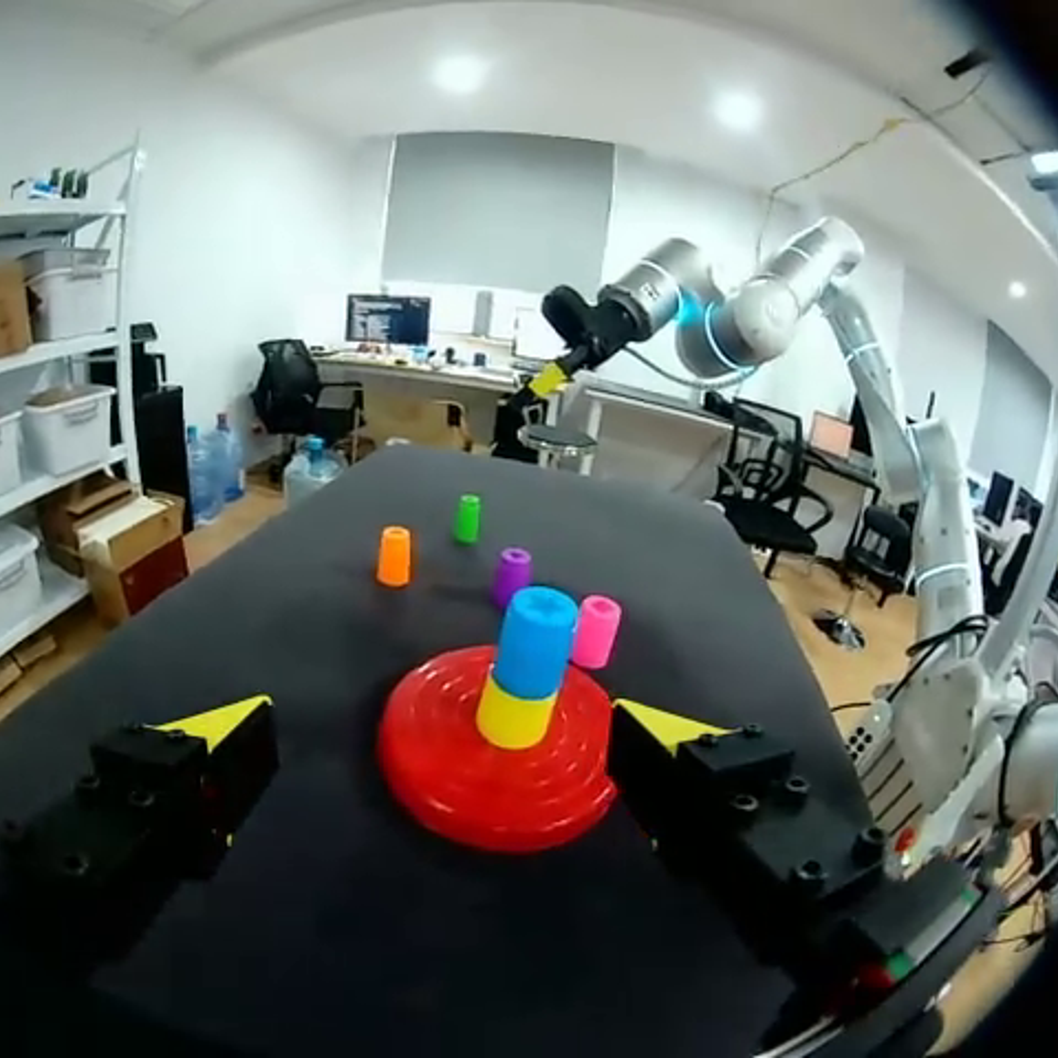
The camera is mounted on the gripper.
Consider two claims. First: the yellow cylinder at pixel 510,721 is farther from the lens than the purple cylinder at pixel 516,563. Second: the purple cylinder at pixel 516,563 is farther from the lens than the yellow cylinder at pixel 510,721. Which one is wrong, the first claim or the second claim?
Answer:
The first claim
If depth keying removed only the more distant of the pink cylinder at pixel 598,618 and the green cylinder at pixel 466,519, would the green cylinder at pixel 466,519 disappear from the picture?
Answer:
Yes
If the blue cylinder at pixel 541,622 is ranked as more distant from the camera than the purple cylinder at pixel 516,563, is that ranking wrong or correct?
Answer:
Wrong
